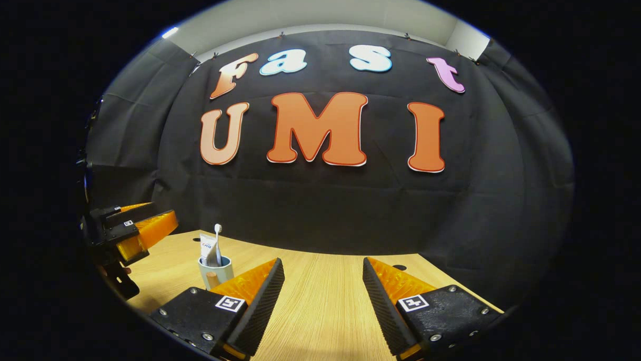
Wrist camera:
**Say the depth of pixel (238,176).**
0.694 metres.

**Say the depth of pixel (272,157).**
0.663 metres.

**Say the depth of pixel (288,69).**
0.666 metres.

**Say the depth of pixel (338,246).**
0.629 metres.

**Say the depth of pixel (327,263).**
0.527 metres.

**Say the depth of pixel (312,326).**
0.202 metres.

